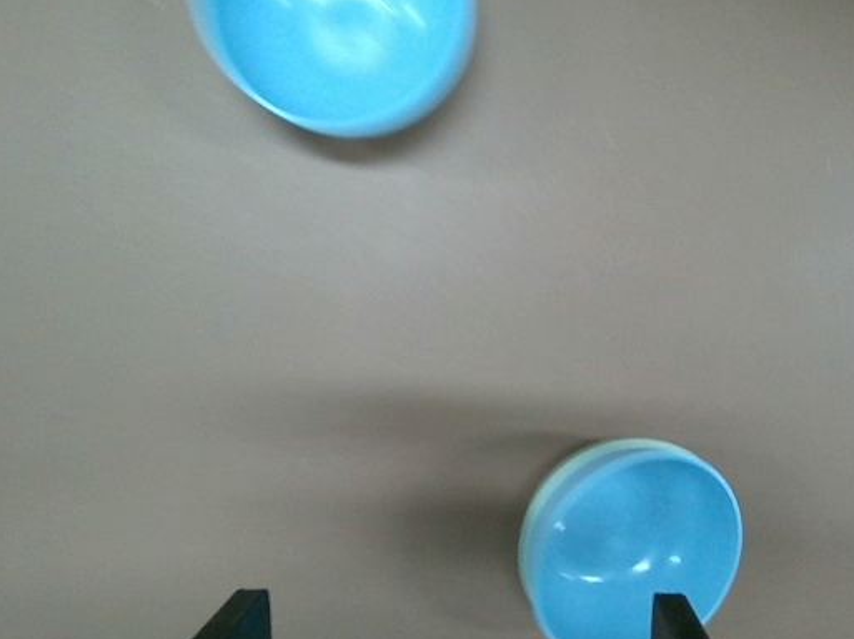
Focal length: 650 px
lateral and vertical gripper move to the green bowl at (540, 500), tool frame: right: 3.1 centimetres and down: 3.9 centimetres
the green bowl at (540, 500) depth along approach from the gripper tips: 21.9 centimetres
